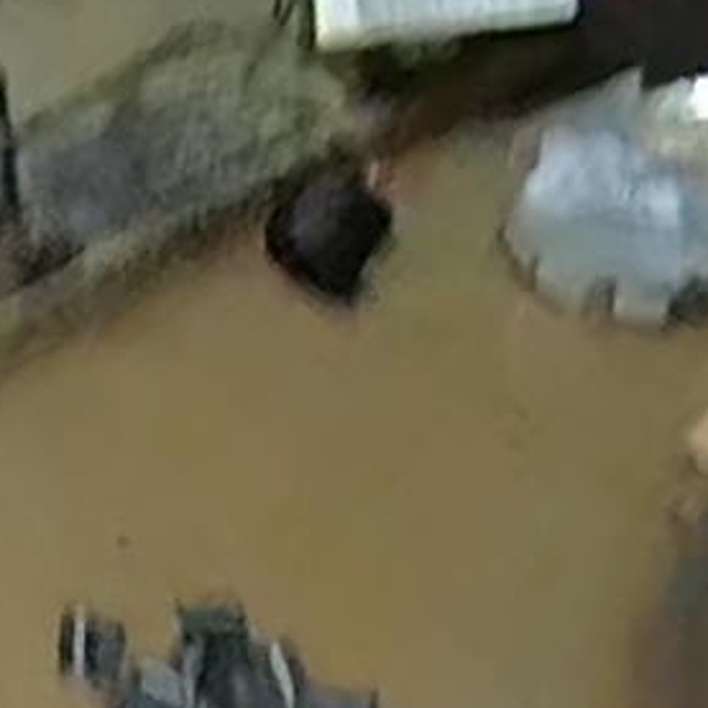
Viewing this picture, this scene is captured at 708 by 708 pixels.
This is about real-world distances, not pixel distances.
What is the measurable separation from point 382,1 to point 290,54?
73 millimetres

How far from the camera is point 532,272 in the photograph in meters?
0.609

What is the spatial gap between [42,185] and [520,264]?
18.6 centimetres

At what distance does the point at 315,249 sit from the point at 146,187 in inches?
2.75

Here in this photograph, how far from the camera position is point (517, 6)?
0.632m

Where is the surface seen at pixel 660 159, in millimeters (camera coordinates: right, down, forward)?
(126, -80, 649)

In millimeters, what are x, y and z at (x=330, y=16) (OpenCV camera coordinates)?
(-9, -133, 620)

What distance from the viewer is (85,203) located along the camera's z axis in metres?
0.591

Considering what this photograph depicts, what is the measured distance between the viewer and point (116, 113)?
2.137 ft

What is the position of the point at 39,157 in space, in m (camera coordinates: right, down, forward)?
(-0.126, -0.079, 0.628)

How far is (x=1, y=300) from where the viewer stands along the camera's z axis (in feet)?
1.789

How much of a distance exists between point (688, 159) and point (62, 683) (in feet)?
1.141

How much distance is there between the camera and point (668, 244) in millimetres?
600

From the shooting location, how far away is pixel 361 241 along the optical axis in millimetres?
598

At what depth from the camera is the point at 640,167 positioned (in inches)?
25.12

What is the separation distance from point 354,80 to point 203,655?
0.312 meters

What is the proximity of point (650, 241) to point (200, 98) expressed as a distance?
197mm

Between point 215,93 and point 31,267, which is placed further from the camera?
point 215,93

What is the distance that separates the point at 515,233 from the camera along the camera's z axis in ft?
2.017
